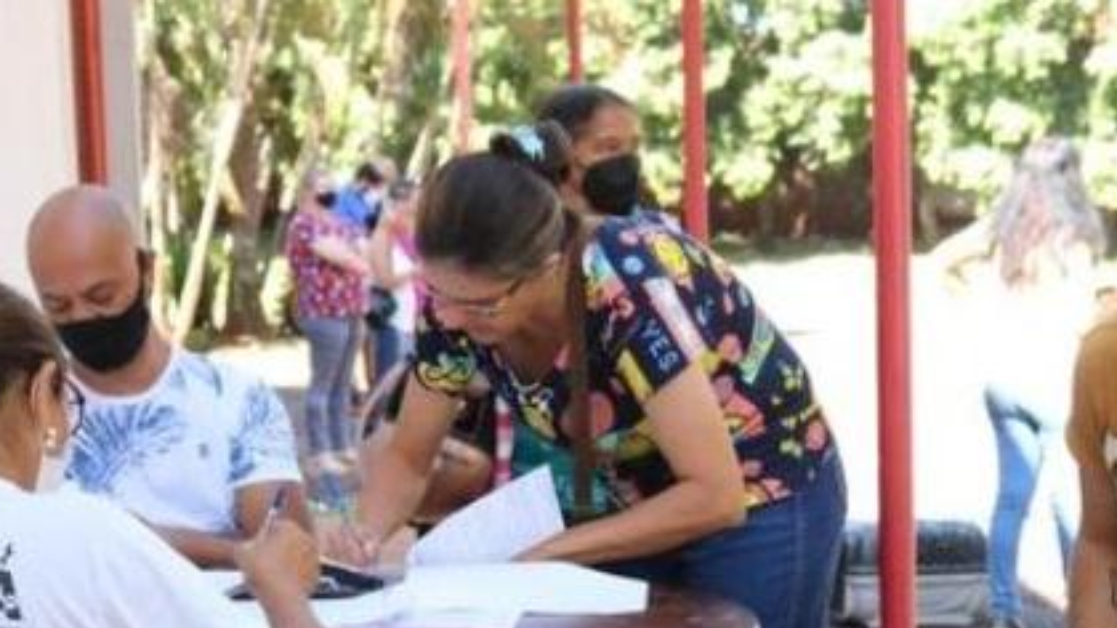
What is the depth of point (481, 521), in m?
4.062
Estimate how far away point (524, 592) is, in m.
3.820
